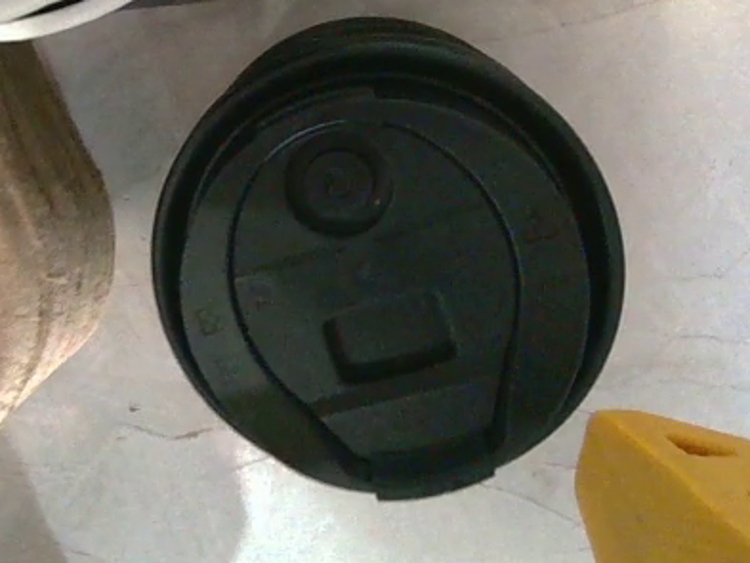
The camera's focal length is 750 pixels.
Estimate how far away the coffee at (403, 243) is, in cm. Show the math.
Real size ≈ 8.2 cm
Endpoints: (247, 439), (528, 88)
Size in the image = √((528 - 247)² + (439 - 88)²) = 450 px
Distance from the camera = focal length × real size / size in the image = 750 × 8.2 / 450 = 13.7 cm
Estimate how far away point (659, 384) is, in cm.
19.9
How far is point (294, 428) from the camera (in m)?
0.14
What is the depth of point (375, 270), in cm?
13.0
